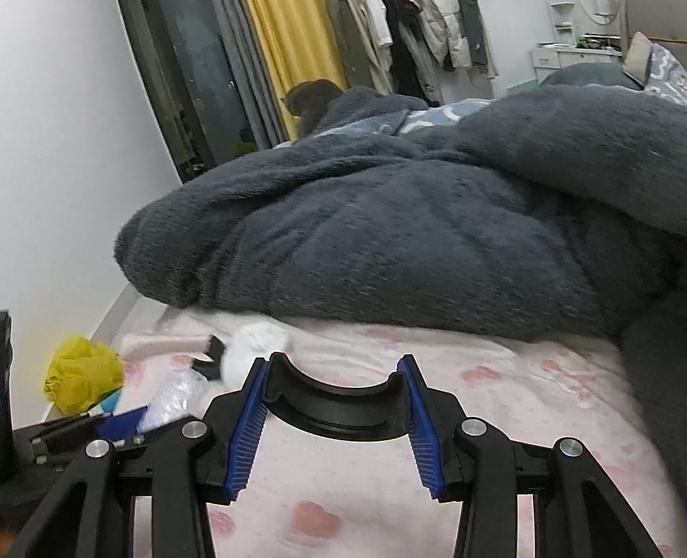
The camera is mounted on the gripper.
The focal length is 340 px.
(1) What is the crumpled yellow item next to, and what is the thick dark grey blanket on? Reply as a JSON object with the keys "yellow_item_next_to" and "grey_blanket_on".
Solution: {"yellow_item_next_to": "white wall", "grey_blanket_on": "bed"}
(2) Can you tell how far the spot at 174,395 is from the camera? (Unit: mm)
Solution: 223 mm
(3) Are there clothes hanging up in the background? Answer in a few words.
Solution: Yes, several are hanging.
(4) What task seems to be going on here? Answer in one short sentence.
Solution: A gripper seems to be picking up or tidying small items on a bed.
